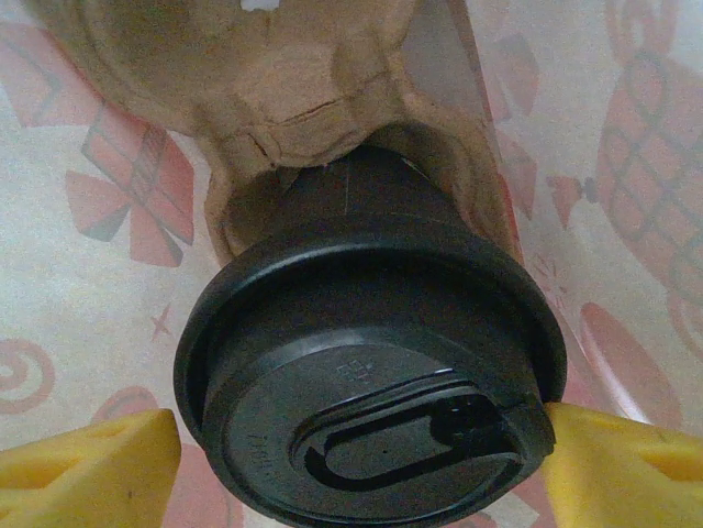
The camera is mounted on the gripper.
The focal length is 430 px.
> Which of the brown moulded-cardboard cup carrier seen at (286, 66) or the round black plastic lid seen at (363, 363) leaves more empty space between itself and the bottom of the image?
The brown moulded-cardboard cup carrier.
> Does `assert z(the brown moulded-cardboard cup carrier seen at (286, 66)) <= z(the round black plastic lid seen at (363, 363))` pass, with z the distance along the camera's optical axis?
No.
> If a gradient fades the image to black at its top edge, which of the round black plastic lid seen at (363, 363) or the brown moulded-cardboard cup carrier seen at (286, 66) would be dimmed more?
The brown moulded-cardboard cup carrier.
